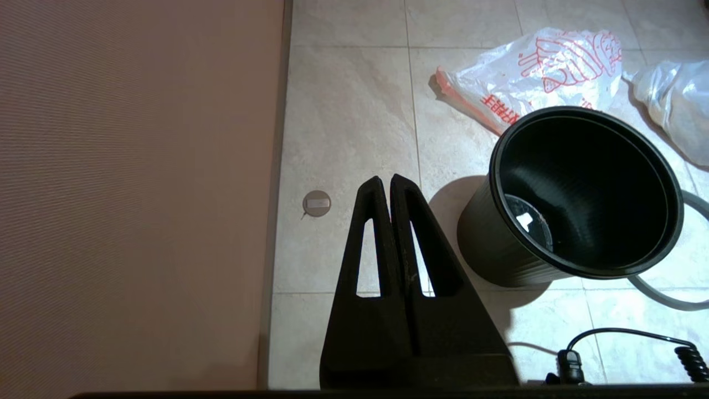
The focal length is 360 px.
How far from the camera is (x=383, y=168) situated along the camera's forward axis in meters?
0.807

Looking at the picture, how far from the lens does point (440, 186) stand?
2.601ft

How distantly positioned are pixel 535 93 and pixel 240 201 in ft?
2.070

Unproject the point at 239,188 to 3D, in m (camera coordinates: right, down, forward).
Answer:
(-0.165, -0.026, 0.529)

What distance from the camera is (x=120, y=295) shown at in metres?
0.256

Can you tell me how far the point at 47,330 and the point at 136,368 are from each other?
9.9cm

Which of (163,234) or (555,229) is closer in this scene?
(163,234)

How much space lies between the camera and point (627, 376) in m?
0.662

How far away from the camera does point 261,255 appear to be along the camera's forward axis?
2.078ft

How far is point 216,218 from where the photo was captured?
1.441 ft

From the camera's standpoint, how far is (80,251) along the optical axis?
0.219 m

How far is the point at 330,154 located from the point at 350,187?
0.291ft

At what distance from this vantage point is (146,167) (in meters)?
0.294

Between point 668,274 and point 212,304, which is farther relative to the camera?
point 668,274

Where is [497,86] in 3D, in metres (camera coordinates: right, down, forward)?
(0.312, -0.259, 0.782)

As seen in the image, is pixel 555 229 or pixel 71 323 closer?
pixel 71 323

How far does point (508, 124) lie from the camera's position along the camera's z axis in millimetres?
792

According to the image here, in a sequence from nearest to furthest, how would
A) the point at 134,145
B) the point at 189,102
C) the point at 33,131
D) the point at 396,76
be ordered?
1. the point at 33,131
2. the point at 134,145
3. the point at 189,102
4. the point at 396,76

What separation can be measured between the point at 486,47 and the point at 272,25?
0.540 m

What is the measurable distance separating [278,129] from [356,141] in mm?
175

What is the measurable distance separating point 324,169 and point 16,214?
0.635 m

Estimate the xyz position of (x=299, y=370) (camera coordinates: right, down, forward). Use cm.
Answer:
(-9.6, 29.6, 65.8)

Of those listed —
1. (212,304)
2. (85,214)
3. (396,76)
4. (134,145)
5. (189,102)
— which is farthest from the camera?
(396,76)
